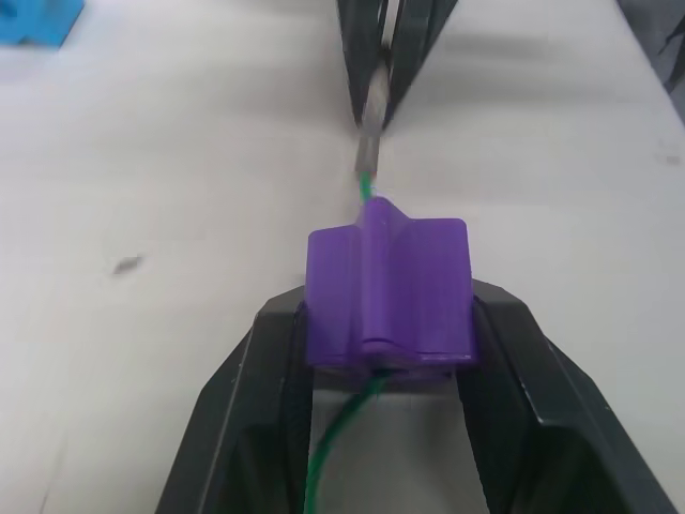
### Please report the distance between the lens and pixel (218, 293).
10.7 centimeters

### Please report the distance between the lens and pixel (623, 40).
15.9 centimeters

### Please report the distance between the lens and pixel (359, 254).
8.3 centimeters

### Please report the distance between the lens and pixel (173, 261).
11.2 centimeters

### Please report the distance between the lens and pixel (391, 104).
11.9 centimeters

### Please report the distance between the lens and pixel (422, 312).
7.7 centimeters

